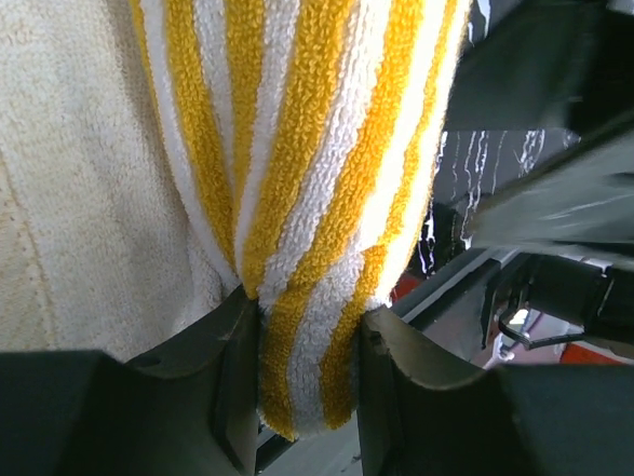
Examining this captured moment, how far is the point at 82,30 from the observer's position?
0.103 m

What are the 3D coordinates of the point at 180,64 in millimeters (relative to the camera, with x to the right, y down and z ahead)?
(-32, -41, 99)

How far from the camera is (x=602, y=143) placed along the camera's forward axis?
10.0 centimetres

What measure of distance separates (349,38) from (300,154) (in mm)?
26

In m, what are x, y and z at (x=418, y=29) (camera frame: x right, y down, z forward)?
(0.022, -0.045, 0.089)

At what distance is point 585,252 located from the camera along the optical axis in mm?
121

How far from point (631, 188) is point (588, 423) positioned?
3.91 inches

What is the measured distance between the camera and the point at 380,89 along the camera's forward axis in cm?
9.1

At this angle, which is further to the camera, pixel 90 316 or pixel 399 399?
pixel 90 316

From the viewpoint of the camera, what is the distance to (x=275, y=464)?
22.5 centimetres

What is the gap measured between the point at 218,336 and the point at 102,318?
0.064 metres

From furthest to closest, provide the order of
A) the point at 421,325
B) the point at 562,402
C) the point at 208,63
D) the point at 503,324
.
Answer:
the point at 503,324, the point at 421,325, the point at 208,63, the point at 562,402

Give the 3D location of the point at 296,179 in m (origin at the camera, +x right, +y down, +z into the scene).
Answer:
(-0.005, -0.013, 0.095)

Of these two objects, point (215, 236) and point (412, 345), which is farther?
point (215, 236)

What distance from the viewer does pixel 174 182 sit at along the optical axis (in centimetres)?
12.8

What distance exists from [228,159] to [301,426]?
7.7cm

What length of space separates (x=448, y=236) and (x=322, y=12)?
0.244 m

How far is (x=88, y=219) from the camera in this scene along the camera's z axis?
0.394 feet

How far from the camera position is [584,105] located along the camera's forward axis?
17.2cm

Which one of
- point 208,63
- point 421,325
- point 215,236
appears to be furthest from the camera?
point 421,325

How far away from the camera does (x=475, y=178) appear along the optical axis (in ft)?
1.004

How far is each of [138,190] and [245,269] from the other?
0.045 m

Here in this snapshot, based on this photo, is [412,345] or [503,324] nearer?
[412,345]
